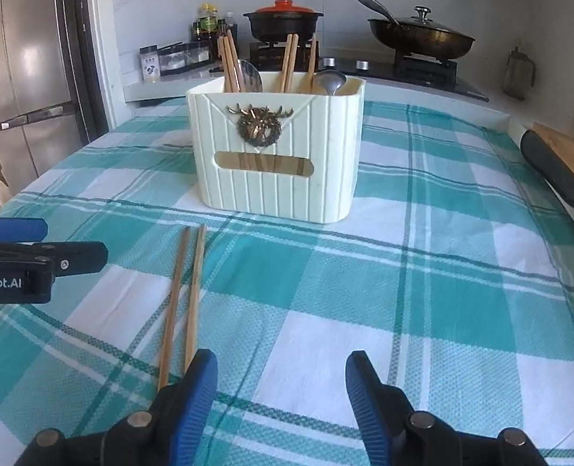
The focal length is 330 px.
### Could you estimate how far the point at (x=298, y=322) is from the camera?
[1] 10.8 cm [2] 22.0 cm [3] 44.5 cm
[2] 22.0 cm

### What is the distance between the point at (x=115, y=200) and the point at (x=260, y=131), measured point to point?
[1] 30.6 cm [2] 21.8 cm [3] 15.5 cm
[2] 21.8 cm

### Find the distance between the point at (x=260, y=131) and the camera.
[1] 27.1 cm [2] 43.3 cm [3] 69.3 cm
[1] 27.1 cm

### How far is the point at (x=229, y=290) from me, looking through this camera?
[1] 90.0 cm [2] 46.8 cm [3] 24.3 cm [4] 173.1 cm
[3] 24.3 cm

### Is the point at (x=222, y=331) set back farther from the camera than the point at (x=249, y=389)?
[1] No [2] Yes
[2] Yes

### Distance of the point at (x=380, y=60) from the lens?
[1] 108.9 cm [2] 211.2 cm
[1] 108.9 cm

